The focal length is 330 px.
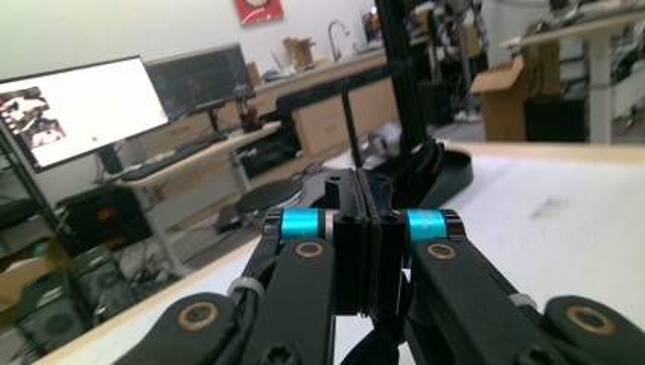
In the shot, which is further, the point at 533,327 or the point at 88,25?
the point at 88,25

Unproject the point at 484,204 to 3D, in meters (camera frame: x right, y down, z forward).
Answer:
(0.206, 0.028, 0.421)

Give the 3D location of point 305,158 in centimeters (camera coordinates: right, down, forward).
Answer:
(-16.5, -21.7, 306.1)

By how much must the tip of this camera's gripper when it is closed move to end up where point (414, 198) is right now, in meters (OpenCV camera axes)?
(0.028, -0.001, 0.022)

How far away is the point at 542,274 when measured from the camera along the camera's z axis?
287 mm

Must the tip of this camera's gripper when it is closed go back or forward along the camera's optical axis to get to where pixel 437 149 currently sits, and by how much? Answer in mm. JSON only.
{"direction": "forward", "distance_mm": 25}

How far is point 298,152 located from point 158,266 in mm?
1532

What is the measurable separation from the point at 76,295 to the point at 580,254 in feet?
5.317

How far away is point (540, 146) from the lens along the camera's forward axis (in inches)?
21.14

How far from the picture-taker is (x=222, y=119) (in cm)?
219.0

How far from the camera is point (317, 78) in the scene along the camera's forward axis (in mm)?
3040

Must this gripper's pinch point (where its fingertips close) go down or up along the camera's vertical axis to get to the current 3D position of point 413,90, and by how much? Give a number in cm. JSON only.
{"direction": "up", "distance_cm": 41.3}

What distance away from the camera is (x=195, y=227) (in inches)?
99.13

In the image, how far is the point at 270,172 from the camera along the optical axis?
2.881m

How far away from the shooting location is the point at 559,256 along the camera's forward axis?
0.989ft

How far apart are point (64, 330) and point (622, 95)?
265.3 centimetres

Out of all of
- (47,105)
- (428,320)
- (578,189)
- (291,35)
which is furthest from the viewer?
(291,35)

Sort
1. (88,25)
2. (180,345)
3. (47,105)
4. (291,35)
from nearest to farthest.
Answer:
1. (180,345)
2. (47,105)
3. (88,25)
4. (291,35)

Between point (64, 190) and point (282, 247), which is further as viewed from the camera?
point (64, 190)

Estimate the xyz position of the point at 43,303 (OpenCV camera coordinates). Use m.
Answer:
(-1.009, 0.437, 1.184)

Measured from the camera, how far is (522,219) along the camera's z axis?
36.9cm

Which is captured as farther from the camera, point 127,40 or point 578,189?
point 127,40

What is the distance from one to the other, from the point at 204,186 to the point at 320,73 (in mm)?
1660

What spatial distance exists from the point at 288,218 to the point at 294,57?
3.414 meters

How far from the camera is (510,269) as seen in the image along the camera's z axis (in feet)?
0.993

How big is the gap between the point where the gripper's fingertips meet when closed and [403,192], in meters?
0.033

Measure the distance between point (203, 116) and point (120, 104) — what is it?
925 mm
